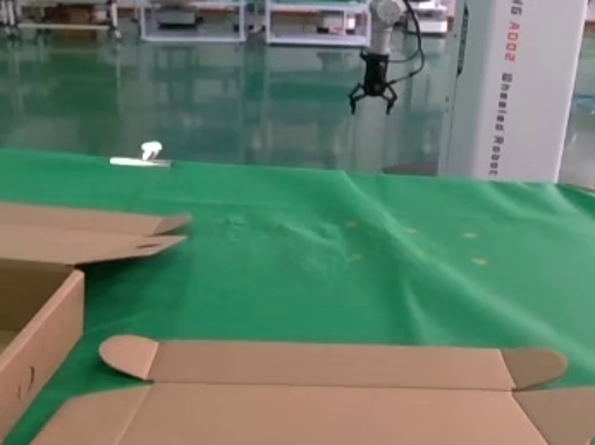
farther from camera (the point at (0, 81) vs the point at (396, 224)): The point at (0, 81)
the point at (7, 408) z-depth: 36.3 centimeters
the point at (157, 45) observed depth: 509.0 centimeters
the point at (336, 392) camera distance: 40.9 centimeters
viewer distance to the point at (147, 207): 68.6 centimeters
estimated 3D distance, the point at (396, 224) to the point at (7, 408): 39.5 centimeters
